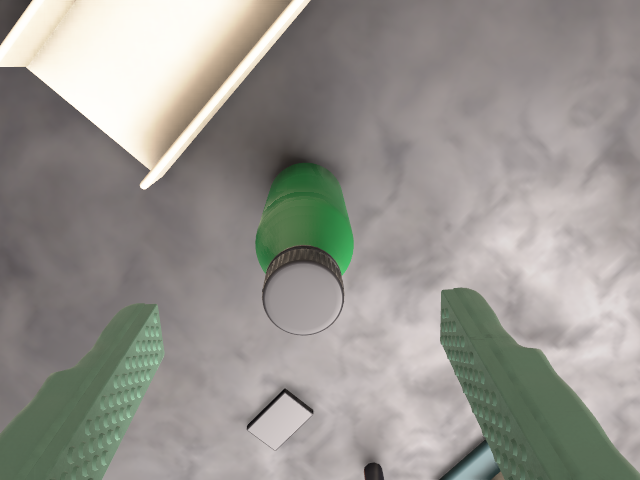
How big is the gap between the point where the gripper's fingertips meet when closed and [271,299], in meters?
0.016

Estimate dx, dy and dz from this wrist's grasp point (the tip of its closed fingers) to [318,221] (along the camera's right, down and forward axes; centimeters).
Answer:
(0.5, -3.1, 4.5)

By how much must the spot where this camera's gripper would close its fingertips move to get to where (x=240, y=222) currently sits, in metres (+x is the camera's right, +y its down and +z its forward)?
(-0.038, -0.034, 0.148)

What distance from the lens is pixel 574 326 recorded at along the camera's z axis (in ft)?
1.106

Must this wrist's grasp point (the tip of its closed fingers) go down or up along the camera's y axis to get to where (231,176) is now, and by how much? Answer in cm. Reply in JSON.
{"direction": "up", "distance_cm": 5.8}

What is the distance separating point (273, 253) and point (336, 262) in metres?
0.027

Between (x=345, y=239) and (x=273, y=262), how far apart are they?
43mm

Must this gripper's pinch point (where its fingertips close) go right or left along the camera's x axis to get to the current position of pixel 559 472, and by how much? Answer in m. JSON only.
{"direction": "right", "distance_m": 0.043}

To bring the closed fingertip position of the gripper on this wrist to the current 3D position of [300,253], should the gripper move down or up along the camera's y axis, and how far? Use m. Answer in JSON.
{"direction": "up", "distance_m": 0.020}

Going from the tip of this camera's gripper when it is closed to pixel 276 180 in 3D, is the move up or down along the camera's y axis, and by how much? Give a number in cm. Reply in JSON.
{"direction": "up", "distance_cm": 5.4}

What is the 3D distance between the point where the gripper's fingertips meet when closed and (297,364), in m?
0.182

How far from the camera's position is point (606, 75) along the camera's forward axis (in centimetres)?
29.5

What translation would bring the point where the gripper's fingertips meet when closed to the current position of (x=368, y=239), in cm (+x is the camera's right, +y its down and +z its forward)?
(3.3, -2.4, 15.3)

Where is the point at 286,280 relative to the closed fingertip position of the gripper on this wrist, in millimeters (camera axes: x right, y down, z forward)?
(-5, -12, 9)

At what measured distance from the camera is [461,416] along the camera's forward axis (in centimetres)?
35.4

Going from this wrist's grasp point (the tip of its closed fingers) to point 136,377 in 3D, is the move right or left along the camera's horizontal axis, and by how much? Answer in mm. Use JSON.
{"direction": "left", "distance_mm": 40}

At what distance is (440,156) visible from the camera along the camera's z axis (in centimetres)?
30.6

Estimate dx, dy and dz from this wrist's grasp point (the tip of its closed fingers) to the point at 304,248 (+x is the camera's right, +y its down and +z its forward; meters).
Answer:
(0.000, -0.021, 0.021)

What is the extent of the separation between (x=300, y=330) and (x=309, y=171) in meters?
0.115

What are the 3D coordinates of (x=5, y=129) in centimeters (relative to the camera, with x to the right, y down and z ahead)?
(-16.4, -5.8, 29.8)
